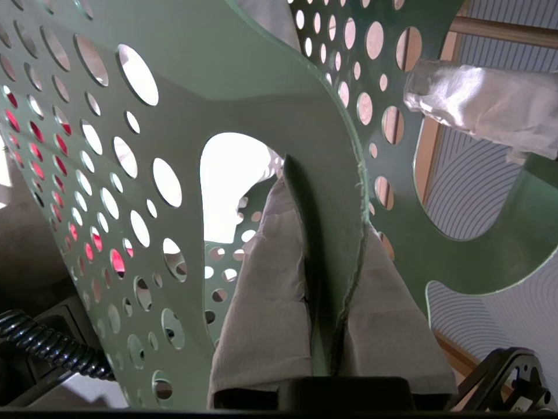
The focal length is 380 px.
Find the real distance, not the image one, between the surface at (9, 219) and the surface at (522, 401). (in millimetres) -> 636 mm
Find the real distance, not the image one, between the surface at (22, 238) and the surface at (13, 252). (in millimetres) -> 23 mm
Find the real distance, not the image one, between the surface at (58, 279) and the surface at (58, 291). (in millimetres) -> 18 mm
